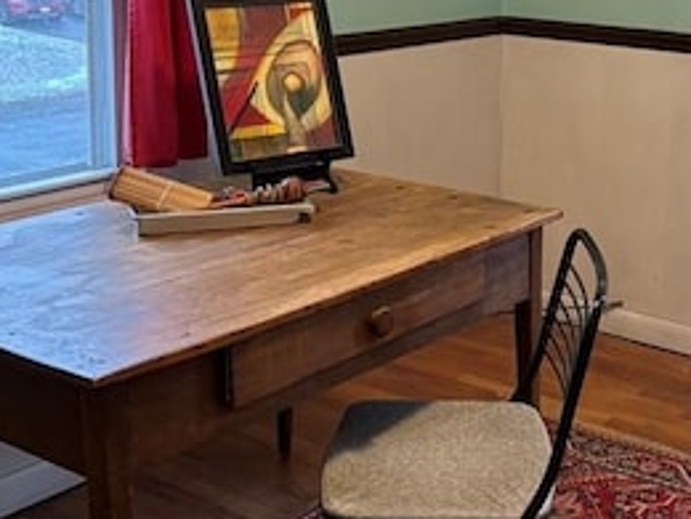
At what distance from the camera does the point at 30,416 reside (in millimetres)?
1926

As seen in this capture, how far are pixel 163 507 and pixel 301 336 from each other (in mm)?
988

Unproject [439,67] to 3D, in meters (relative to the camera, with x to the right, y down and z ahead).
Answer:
(0.28, -0.57, 3.73)

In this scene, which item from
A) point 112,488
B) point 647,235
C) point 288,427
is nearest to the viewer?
point 112,488

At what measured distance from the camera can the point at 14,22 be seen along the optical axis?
2754 mm

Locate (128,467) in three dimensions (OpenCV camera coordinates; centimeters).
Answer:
(-30, 28, 186)

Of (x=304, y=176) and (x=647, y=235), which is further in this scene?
(x=647, y=235)

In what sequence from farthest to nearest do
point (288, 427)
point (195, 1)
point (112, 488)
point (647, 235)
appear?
point (647, 235) > point (288, 427) > point (195, 1) > point (112, 488)

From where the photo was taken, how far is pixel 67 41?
286 cm

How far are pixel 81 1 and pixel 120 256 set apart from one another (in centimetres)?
83

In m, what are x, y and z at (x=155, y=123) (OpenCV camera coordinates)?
(-0.41, -0.30, 2.83)

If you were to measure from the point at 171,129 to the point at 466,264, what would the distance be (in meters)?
0.83

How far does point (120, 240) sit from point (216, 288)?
341 mm

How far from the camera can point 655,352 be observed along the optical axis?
12.3ft

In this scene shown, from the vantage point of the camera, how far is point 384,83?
3553 millimetres

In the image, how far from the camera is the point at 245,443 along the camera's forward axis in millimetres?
3191

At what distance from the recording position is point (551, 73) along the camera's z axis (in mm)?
3866

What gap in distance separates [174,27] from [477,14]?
131 centimetres

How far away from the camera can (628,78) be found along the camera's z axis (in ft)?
12.1

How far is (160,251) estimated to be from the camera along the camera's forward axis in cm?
231

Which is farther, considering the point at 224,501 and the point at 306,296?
the point at 224,501

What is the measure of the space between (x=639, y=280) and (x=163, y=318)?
2.18 metres

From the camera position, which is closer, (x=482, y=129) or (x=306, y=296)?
(x=306, y=296)
